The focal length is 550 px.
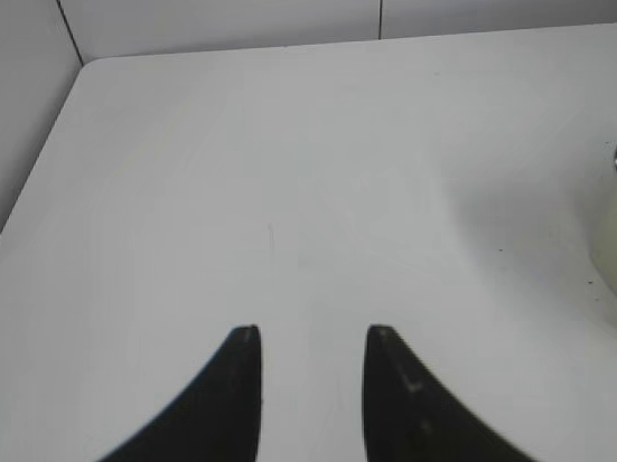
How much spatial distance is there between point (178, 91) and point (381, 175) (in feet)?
0.880

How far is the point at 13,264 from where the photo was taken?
18.51 inches

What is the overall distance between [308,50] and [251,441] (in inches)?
24.74

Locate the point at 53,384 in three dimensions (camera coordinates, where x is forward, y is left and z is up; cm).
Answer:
(39.5, 18.1, -10.9)

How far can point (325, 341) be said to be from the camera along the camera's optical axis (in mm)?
407

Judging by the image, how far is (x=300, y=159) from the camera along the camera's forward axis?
21.36 inches

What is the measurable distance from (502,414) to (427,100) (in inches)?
13.72

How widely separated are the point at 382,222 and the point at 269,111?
0.655ft

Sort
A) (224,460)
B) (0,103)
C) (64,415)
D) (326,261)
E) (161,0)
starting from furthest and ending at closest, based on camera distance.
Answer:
(161,0) → (0,103) → (326,261) → (64,415) → (224,460)

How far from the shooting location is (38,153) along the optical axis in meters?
0.596

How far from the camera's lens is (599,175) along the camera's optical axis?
509 millimetres

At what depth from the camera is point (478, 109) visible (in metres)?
0.583

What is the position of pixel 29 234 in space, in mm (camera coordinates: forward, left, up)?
(493, 250, -3)

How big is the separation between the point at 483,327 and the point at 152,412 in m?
0.241

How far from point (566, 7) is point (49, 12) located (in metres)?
0.638

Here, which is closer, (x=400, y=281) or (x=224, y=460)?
(x=224, y=460)

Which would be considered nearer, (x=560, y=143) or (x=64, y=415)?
(x=64, y=415)

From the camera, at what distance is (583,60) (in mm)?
632

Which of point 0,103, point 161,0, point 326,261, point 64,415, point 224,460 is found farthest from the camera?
point 161,0

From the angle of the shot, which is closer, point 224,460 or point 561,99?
point 224,460

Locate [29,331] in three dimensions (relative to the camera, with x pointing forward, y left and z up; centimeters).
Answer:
(42.6, 21.4, -7.7)

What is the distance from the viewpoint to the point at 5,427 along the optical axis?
375 millimetres

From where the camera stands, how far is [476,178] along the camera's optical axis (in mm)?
514
